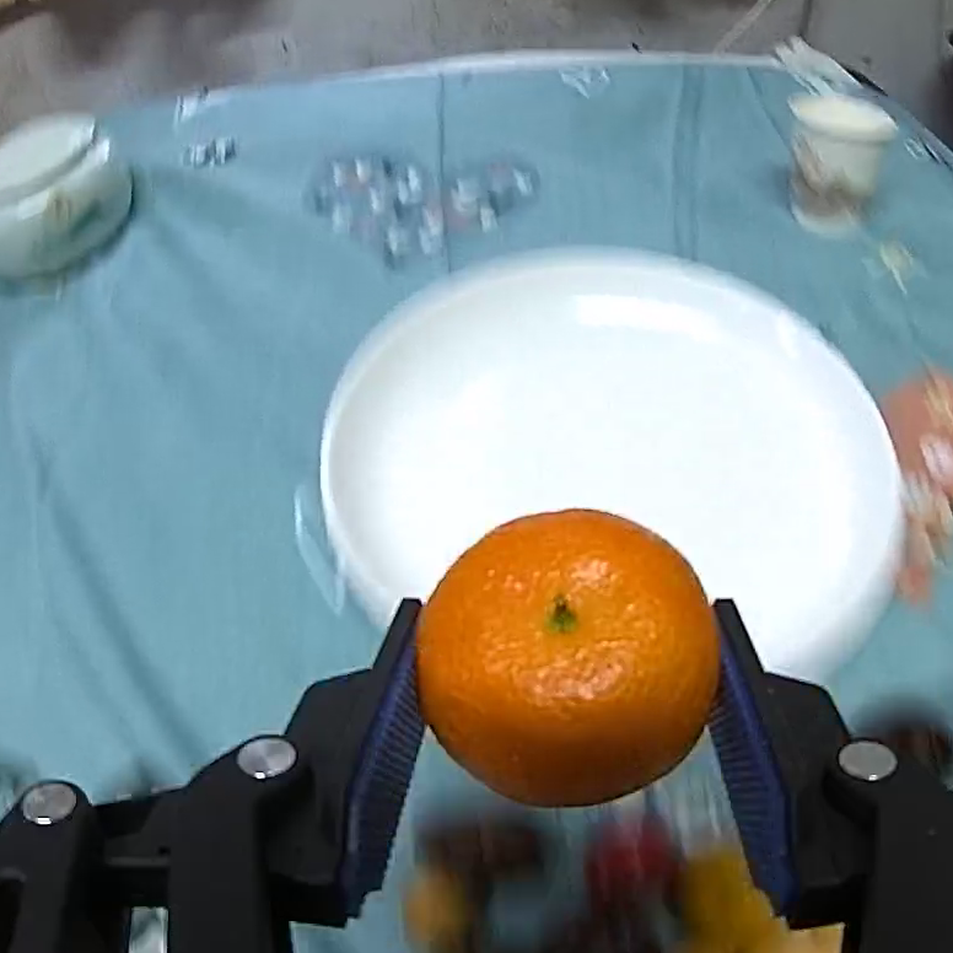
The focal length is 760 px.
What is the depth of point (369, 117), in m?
0.58
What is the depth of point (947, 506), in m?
0.35
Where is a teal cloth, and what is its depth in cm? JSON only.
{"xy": [117, 606], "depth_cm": 29.0}
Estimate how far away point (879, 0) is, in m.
1.09
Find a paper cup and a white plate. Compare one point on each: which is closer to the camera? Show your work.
Paper cup: at (840, 134), depth ~ 43.8 cm
White plate: at (649, 389), depth ~ 38.3 cm
Depths: 38.3 < 43.8
Closer: white plate
